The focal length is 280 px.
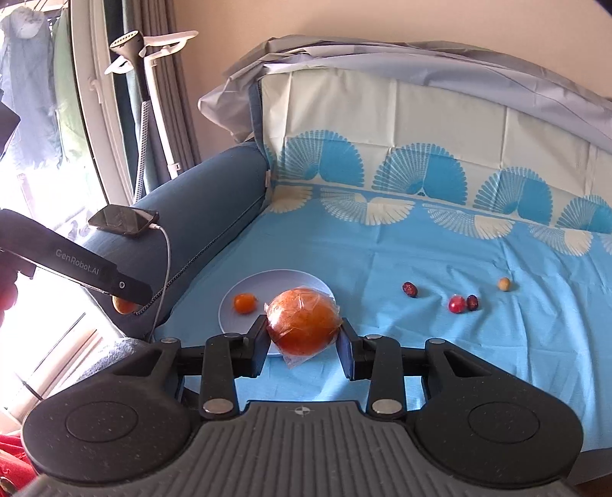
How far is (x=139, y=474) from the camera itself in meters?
0.032

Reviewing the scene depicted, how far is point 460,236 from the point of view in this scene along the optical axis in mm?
600

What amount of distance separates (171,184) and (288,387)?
0.506 m

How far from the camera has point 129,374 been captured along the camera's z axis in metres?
0.069

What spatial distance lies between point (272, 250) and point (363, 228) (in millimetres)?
220

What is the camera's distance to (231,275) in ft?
1.793

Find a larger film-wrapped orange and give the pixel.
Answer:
(302, 325)

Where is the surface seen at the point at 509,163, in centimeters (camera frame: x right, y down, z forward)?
(54.4, -24.6, 58.6)

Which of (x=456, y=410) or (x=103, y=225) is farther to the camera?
(x=103, y=225)

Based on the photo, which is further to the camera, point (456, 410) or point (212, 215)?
point (212, 215)

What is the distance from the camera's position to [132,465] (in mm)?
34

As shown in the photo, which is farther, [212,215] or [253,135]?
[253,135]

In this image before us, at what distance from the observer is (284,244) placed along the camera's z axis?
25.06 inches

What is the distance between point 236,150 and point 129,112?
0.486 m

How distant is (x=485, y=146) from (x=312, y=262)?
1.790 ft

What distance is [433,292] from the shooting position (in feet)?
1.564

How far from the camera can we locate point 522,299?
0.423 meters

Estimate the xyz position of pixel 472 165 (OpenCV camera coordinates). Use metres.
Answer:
(0.443, -0.237, 0.632)
